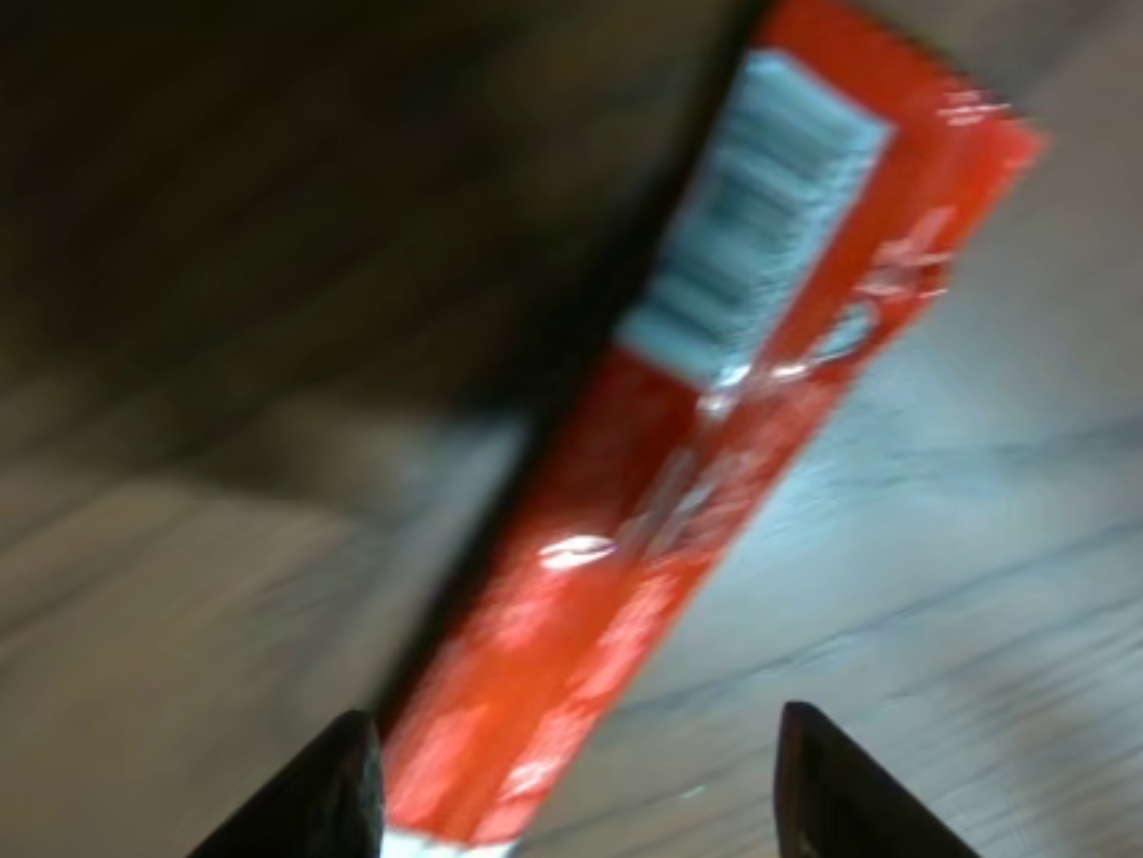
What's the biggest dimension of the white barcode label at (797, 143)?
3.3 cm
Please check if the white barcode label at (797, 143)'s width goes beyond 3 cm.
No
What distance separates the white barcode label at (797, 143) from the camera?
9.2 cm
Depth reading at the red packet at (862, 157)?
9.2 cm
